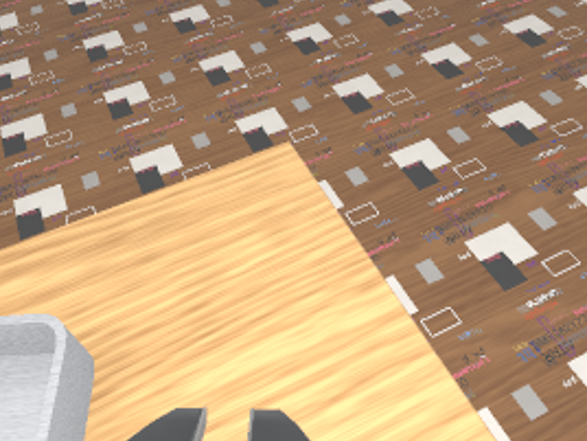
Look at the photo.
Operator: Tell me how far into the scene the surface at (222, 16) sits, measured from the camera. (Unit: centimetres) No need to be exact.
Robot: 191 centimetres
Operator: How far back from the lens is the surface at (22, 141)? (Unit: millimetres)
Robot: 1537 millimetres
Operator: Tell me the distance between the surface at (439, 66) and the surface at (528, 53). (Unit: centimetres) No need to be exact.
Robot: 30 centimetres
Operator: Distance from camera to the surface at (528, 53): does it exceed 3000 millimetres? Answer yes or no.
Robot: no
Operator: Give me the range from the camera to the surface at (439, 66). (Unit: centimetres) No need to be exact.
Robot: 169 centimetres
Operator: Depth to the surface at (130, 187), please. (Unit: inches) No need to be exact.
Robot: 56 inches
